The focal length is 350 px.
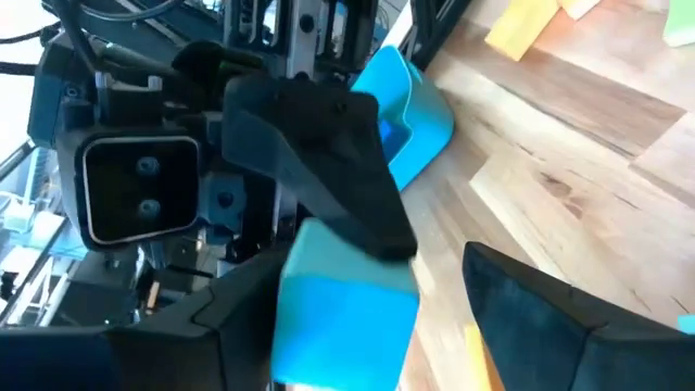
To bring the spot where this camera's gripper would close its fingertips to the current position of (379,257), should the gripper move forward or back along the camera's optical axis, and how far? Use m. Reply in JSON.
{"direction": "back", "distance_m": 0.026}

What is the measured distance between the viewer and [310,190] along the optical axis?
0.102 m

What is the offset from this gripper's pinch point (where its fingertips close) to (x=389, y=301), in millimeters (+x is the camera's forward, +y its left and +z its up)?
(-35, 2, -3)

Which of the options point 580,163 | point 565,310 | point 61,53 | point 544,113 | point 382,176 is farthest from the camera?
point 544,113

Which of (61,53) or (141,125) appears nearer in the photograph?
(141,125)

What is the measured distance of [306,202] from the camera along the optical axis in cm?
10.3

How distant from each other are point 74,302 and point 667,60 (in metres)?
4.474

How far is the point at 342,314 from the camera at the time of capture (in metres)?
0.075

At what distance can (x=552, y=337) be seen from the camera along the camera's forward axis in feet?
0.224

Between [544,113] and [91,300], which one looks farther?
[91,300]

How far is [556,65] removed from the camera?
11.83 inches

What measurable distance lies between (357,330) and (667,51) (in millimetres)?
289

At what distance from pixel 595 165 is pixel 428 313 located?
18.8 cm

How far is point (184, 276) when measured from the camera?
13.532 ft

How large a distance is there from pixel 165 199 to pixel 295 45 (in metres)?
0.080

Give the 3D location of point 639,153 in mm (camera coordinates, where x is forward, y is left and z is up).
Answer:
(226, -187, 29)

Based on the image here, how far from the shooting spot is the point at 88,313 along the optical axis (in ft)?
11.204

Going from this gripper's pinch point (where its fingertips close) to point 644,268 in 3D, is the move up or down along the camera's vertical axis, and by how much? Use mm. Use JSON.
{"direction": "down", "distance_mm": 22}

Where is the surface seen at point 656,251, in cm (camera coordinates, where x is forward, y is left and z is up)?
(20.2, -17.8, -3.1)

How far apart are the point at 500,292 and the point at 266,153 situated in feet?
0.262

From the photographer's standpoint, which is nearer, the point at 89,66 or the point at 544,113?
the point at 89,66

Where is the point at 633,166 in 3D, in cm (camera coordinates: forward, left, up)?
(22.6, -18.4, 2.1)

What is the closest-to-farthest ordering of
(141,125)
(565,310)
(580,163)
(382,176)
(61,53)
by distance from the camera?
(565,310)
(382,176)
(141,125)
(61,53)
(580,163)

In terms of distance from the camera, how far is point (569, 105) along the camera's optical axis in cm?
27.8

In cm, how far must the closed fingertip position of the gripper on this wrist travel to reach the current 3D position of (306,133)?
4.9

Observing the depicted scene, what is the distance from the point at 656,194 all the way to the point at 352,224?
22.1 centimetres

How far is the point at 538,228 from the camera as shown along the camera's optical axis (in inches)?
10.60
